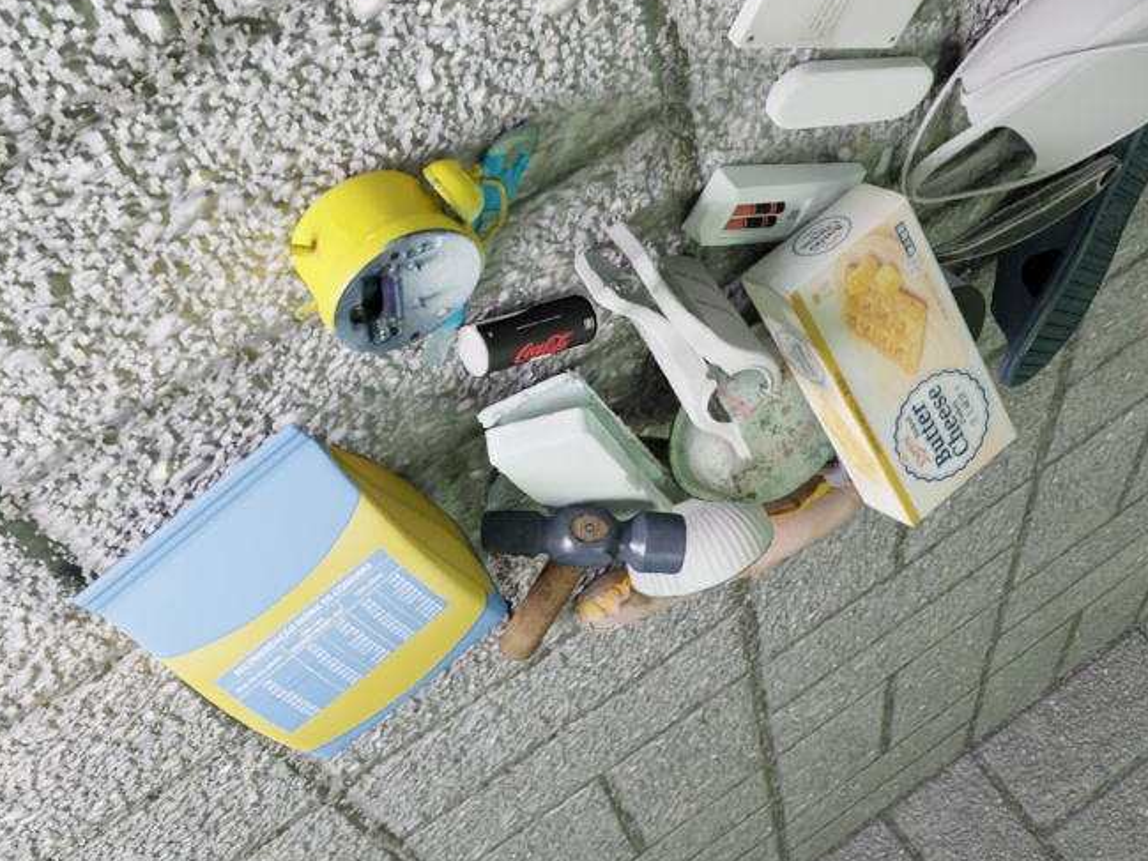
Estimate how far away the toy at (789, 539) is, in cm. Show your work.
Edges: (576, 618), (859, 493)
Real span ≈ 25.6 cm
Span in the image = √((859 - 576)² + (618 - 493)²) = 309 px
Focal length ≈ 1620 px
Distance = focal length × real span / span in the image = 1620 × 25.6 / 309 = 134.2 cm
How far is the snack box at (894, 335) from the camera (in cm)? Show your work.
Edges: (812, 220), (959, 488)
Real span ≈ 20.1 cm
Span in the image = √((959 - 812)² + (488 - 220)²) = 306 px
Distance = focal length × real span / span in the image = 1620 × 20.1 / 306 = 106.4 cm
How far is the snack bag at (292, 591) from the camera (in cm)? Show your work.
Edges: (188, 686), (426, 495)
Real span ≈ 17.9 cm
Span in the image = √((426 - 188)² + (686 - 495)²) = 305 px
Distance = focal length × real span / span in the image = 1620 × 17.9 / 305 = 95.1 cm
